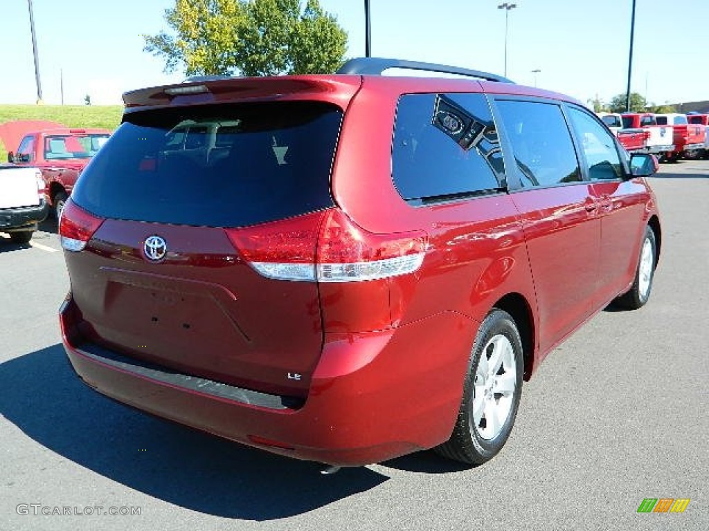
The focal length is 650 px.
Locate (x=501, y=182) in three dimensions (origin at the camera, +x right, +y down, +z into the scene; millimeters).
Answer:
(749, -425, 3287)

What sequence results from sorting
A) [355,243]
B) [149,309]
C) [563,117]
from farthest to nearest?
[563,117]
[149,309]
[355,243]

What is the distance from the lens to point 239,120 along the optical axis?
270 cm

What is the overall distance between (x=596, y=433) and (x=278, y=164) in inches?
90.3

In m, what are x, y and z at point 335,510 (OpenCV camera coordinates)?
(-0.08, 1.08, 2.85)

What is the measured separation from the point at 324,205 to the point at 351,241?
0.18 metres

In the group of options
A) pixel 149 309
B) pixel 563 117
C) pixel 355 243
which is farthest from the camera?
pixel 563 117

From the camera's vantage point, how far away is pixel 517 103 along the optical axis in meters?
3.69

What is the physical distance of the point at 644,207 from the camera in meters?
5.38

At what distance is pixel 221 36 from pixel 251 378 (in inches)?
1879

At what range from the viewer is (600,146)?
4.77 metres

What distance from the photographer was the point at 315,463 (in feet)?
10.9

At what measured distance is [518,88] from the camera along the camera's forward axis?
12.5ft

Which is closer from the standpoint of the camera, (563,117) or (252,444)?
(252,444)

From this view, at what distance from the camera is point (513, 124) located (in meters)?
3.56

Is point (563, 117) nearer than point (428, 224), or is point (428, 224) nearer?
point (428, 224)

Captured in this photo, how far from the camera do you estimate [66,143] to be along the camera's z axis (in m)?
12.2

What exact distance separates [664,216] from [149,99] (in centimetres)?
1122

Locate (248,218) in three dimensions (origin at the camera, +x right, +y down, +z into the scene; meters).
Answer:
(-0.41, -0.18, 2.47)

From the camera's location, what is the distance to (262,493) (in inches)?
118

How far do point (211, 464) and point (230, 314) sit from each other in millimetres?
1131

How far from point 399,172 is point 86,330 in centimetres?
178

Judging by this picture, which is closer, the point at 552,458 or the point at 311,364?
the point at 311,364
